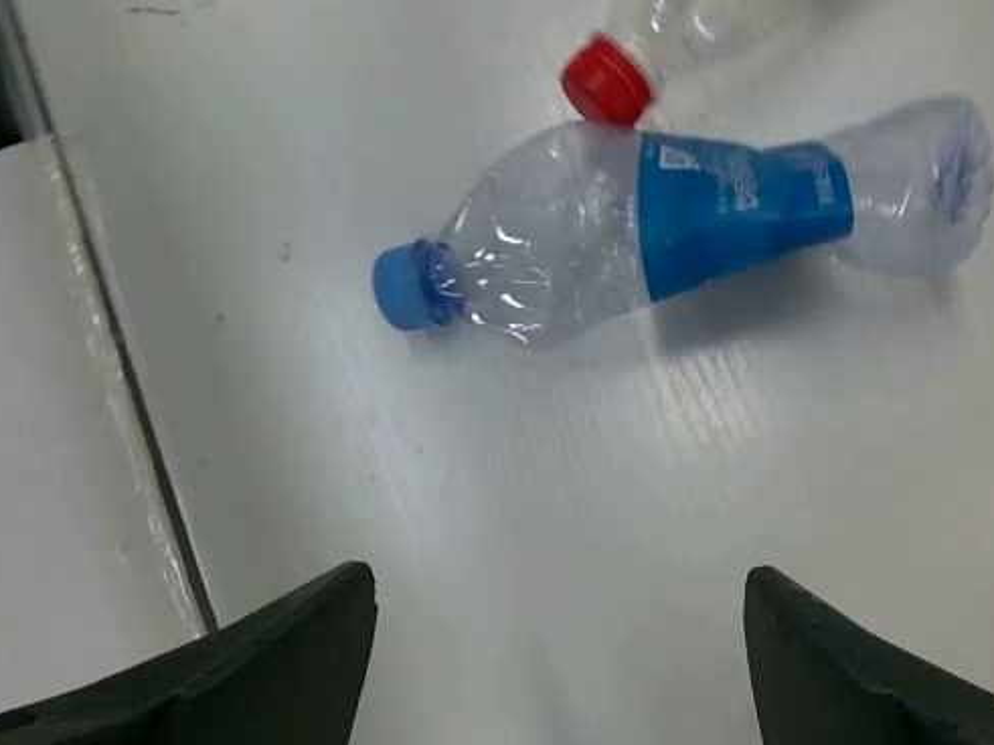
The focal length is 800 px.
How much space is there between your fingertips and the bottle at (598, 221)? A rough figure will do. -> About 147 millimetres.
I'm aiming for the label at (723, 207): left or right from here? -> Right.
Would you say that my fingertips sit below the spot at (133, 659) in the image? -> No.
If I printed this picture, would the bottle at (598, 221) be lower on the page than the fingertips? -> No.
